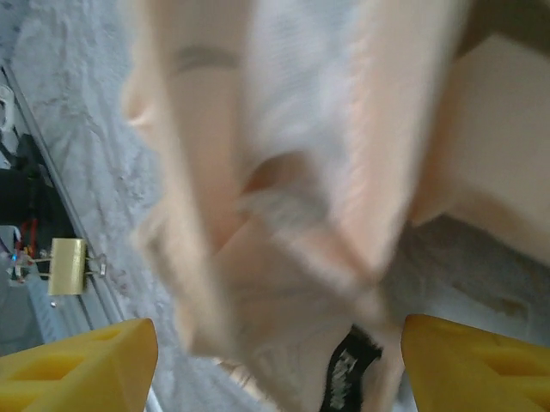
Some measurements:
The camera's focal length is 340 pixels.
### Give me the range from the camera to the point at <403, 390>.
~13.2 cm

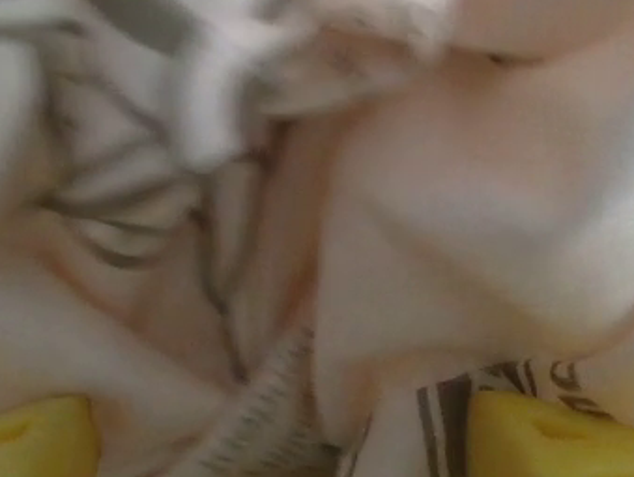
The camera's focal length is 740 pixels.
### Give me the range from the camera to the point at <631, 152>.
~7.2 cm

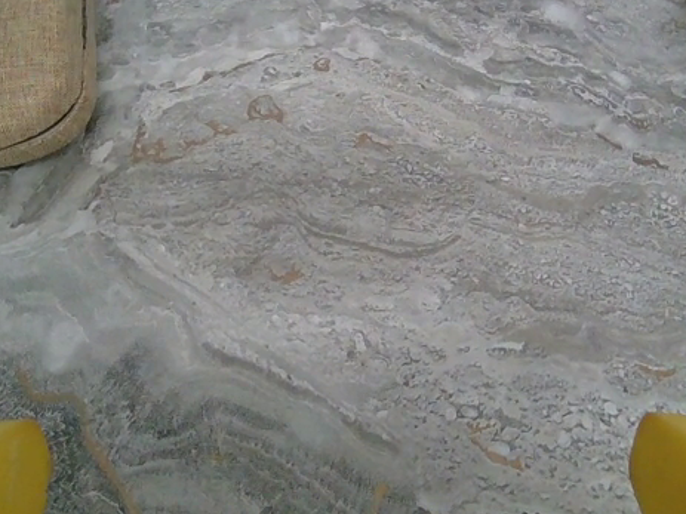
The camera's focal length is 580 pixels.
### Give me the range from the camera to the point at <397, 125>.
~21.2 cm

